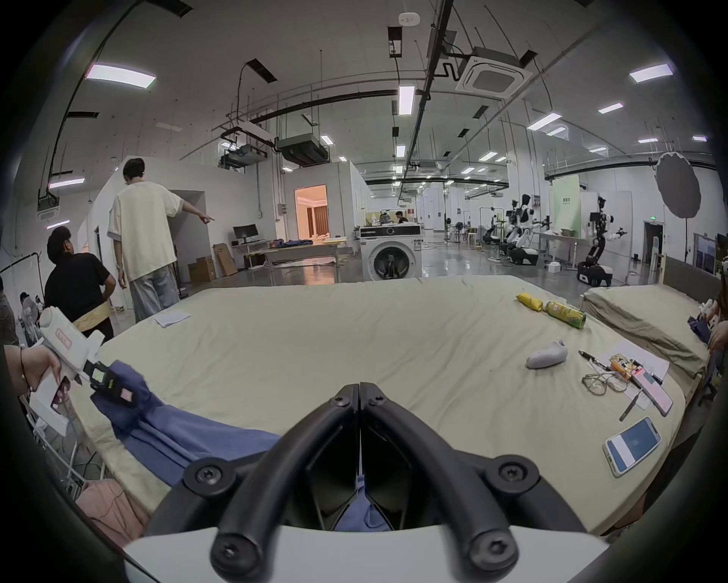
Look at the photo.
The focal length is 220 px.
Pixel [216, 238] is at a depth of 470.0 centimetres.
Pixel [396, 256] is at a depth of 212.1 centimetres.
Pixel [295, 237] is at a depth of 699.9 centimetres.
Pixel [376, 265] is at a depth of 214.0 centimetres.
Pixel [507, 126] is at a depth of 457.9 centimetres.
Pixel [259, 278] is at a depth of 450.3 centimetres.
